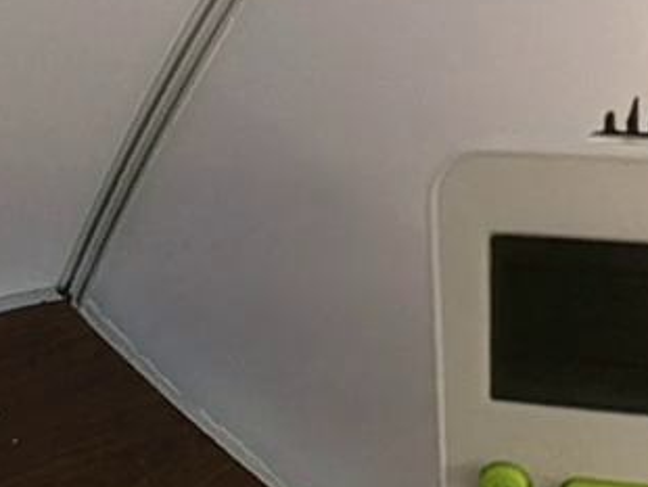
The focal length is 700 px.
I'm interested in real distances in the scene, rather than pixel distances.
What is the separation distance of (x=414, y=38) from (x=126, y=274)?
457 mm

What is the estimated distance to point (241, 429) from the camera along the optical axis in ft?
2.682

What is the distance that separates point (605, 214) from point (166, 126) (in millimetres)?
797

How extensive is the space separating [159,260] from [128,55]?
252 millimetres

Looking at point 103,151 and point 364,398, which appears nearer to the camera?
point 364,398

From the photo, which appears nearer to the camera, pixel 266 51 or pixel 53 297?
pixel 266 51

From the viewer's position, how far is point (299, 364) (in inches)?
30.89

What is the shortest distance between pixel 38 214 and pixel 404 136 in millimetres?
421

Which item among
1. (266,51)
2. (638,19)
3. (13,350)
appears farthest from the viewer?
(266,51)

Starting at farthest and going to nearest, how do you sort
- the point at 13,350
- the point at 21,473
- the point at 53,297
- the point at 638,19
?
the point at 53,297, the point at 13,350, the point at 638,19, the point at 21,473

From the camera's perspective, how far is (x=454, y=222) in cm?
9.9

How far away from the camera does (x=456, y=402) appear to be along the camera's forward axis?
0.106 m

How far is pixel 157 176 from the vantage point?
2.799 feet

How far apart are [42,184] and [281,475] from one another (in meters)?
0.424

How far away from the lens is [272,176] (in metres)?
0.790

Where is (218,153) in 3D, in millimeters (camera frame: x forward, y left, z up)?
(816, 124, 105)

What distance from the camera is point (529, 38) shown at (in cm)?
67.0

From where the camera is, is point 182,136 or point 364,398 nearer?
point 364,398

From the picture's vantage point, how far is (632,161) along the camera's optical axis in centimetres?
8.7

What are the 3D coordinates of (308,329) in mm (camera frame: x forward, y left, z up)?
(779, 18, -95)

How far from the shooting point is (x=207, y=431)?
0.782 m

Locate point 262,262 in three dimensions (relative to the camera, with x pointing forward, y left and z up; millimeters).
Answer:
(798, 70, -21)

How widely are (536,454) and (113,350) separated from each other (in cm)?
77.8
